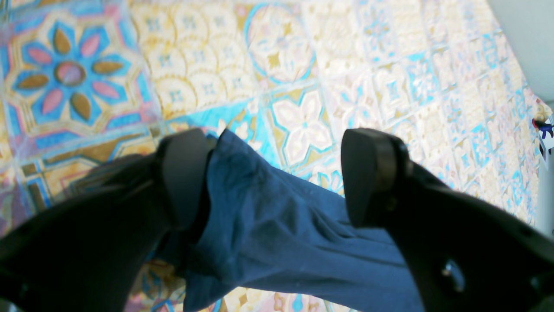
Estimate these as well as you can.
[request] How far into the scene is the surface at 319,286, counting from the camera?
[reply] About 21.9 centimeters.
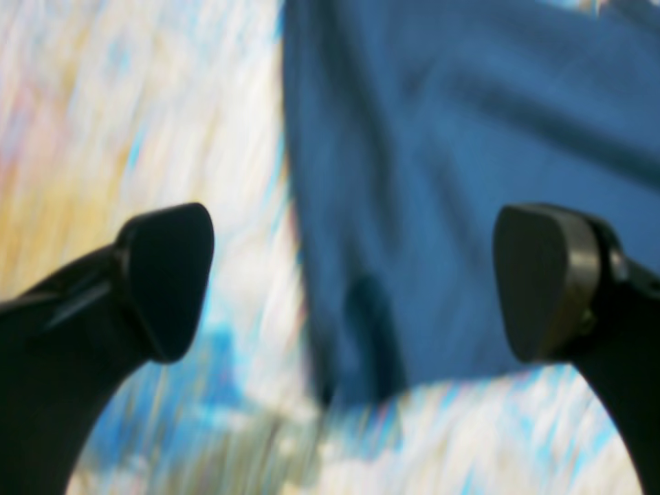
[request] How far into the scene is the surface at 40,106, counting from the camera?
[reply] About 23.1 centimeters.
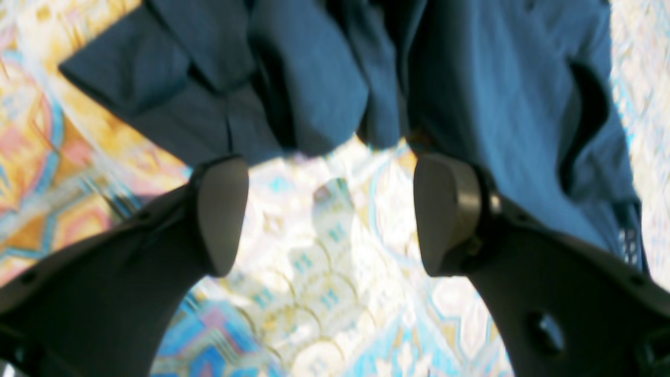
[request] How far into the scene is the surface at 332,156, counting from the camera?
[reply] About 17.9 centimeters.
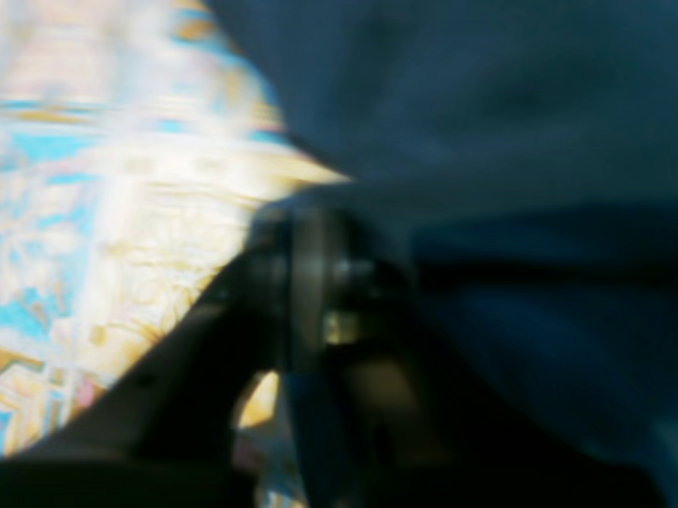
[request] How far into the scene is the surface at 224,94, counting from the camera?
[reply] About 12.7 centimeters.
